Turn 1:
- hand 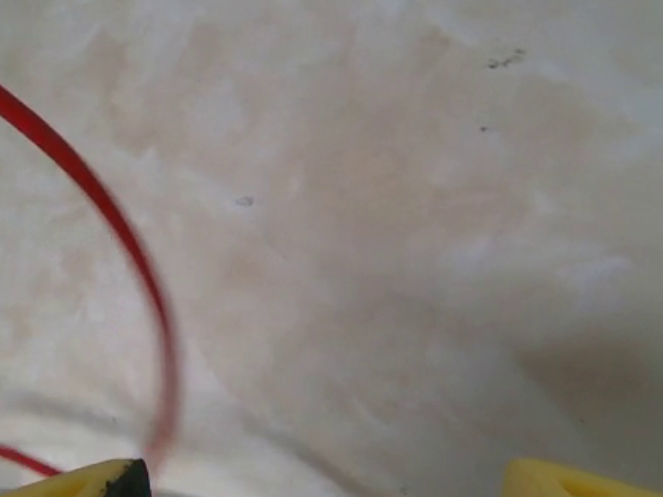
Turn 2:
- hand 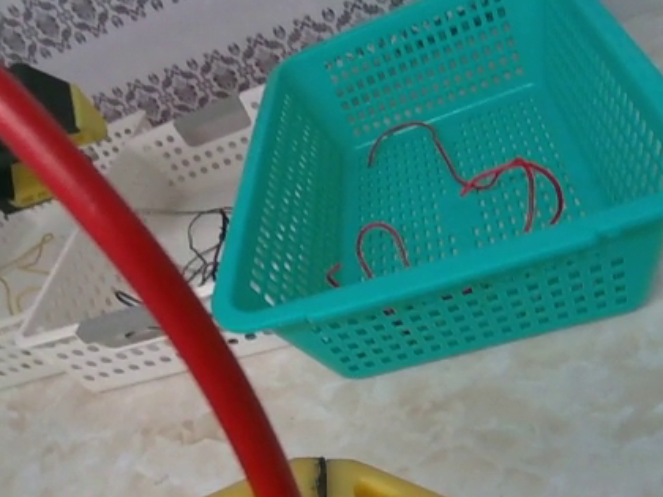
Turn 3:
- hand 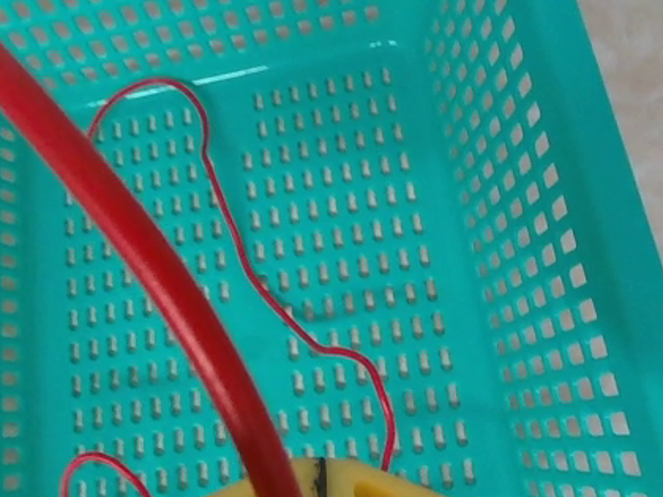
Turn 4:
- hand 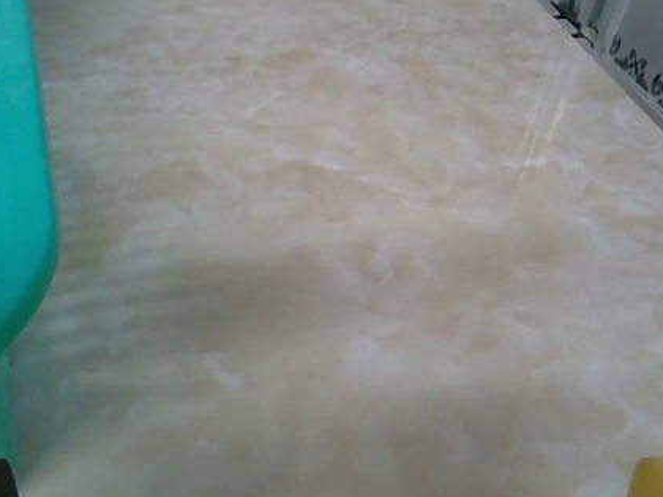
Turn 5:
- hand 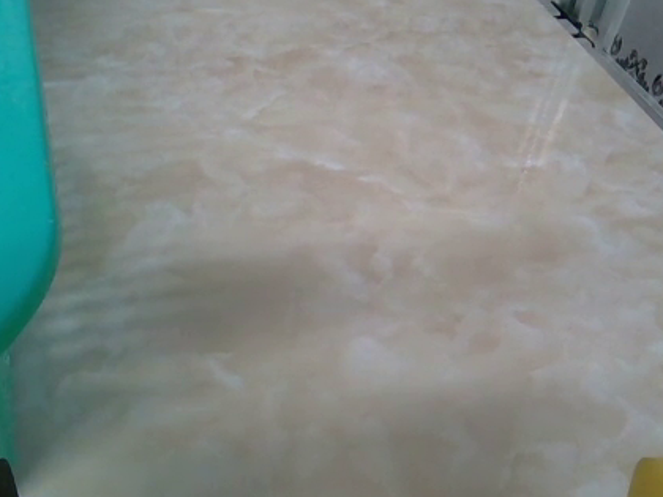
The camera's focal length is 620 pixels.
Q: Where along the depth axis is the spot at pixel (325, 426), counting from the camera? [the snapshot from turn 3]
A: 10.2 inches from the camera.
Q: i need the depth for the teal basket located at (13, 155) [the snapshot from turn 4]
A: That's 4.4 inches.
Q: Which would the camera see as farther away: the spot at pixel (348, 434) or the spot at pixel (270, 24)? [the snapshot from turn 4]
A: The spot at pixel (270, 24) is further away.
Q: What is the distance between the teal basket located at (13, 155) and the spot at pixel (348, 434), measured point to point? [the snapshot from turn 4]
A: They're about 5.0 inches apart.
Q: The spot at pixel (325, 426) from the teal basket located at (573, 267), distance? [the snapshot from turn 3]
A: Straight line: 4.9 inches.
